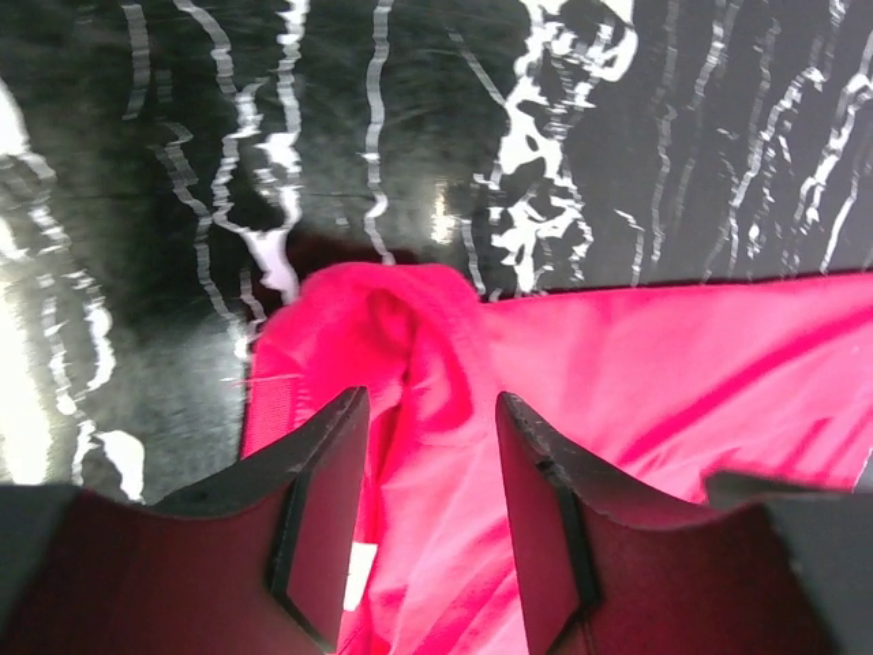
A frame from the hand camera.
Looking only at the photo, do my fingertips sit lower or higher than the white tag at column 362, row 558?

higher

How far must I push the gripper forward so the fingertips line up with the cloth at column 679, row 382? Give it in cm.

9.2 cm

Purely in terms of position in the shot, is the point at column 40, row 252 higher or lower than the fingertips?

higher

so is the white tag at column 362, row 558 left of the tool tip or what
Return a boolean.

true

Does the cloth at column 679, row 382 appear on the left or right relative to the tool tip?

right

